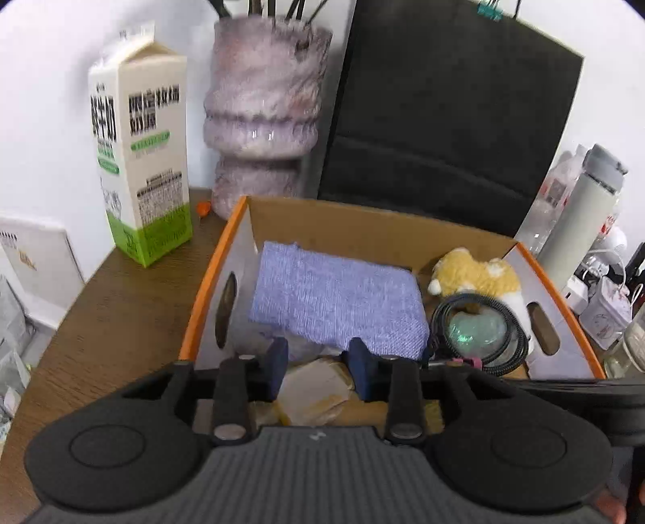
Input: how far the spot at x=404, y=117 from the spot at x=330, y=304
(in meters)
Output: Straight line: 0.196m.
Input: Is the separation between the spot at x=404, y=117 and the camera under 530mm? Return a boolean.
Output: True
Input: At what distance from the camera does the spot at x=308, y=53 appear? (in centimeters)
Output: The camera is 22.8cm from the spot at x=308, y=53.
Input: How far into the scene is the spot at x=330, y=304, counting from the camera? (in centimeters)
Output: It's roughly 21.6cm from the lens.
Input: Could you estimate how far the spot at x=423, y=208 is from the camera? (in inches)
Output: That's 12.6in.
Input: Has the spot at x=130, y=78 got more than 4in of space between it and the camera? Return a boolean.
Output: True
